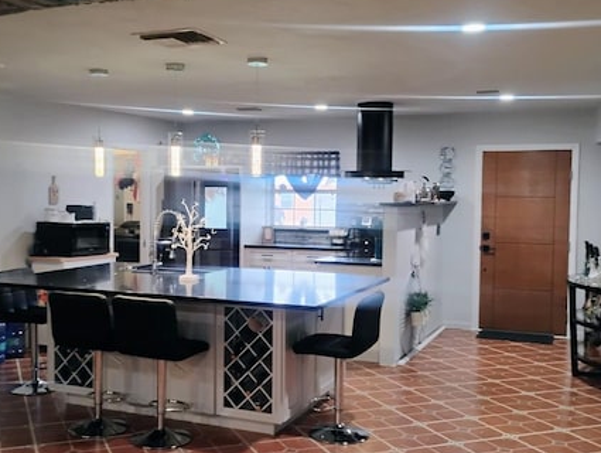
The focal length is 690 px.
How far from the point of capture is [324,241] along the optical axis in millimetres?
8341

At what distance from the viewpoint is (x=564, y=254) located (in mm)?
7565

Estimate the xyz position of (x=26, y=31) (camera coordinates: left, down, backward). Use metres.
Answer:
(1.51, -1.07, -3.73)

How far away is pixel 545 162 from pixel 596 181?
0.54 m

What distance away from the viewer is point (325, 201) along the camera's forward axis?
8.52m

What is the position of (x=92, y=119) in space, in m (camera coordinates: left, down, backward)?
(2.22, -1.14, -7.27)

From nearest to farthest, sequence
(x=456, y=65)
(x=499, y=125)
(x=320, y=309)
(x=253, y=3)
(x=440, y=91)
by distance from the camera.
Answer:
(x=253, y=3), (x=320, y=309), (x=456, y=65), (x=440, y=91), (x=499, y=125)

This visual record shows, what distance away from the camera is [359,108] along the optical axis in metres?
6.73

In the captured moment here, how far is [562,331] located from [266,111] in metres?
3.99

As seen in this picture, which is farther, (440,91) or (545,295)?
(545,295)

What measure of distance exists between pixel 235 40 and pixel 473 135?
14.6 feet

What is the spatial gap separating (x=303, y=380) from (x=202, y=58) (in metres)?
2.23

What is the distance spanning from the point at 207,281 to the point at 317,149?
4060 millimetres

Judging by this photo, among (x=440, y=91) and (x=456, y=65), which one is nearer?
(x=456, y=65)

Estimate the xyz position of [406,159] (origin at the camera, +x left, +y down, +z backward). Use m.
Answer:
(-1.22, -0.77, -8.04)

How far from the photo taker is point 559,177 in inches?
297

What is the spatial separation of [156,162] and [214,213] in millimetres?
954

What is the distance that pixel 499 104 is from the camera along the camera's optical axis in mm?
6968

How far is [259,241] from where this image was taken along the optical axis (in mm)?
8586

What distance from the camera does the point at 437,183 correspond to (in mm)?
7919

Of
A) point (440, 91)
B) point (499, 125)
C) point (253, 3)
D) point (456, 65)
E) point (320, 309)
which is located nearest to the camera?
point (253, 3)

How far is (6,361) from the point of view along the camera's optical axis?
599 centimetres

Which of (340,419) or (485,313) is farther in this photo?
(485,313)
